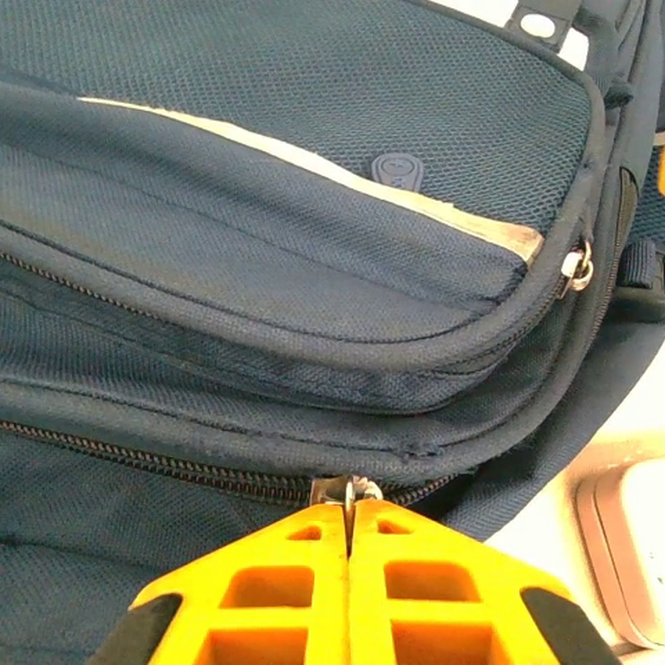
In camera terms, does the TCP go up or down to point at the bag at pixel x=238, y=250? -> Up
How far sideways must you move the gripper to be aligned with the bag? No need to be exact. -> Left: 2 cm
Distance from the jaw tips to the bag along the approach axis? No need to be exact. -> About 4 cm
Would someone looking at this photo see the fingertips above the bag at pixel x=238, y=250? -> No
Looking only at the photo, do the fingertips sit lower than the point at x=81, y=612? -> No
